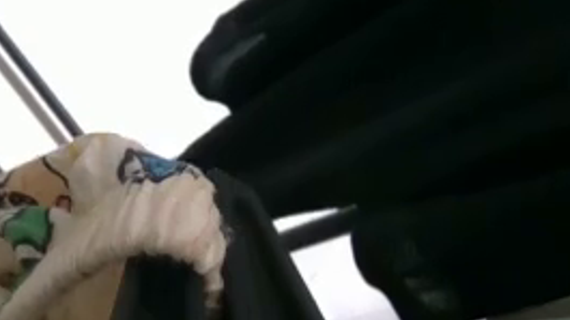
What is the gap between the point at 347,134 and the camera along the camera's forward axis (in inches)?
30.01

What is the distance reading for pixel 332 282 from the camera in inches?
52.61

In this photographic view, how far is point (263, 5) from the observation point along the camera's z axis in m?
0.817

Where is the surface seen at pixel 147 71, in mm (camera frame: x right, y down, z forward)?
(-218, -139, 1091)

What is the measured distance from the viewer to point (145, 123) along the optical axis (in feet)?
3.587

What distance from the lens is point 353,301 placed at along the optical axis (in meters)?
1.369

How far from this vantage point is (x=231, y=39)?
845mm

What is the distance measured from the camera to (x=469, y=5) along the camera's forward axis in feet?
2.273

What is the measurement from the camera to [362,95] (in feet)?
2.488

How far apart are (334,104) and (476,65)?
0.492 feet

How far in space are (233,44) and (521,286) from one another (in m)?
0.409

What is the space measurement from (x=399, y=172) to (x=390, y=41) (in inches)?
5.14

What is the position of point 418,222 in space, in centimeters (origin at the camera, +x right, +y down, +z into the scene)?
(12.1, 6.0, 69.3)

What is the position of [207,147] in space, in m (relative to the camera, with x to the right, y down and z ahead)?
(-0.096, -0.016, 0.854)

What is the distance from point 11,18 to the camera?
98.0 centimetres
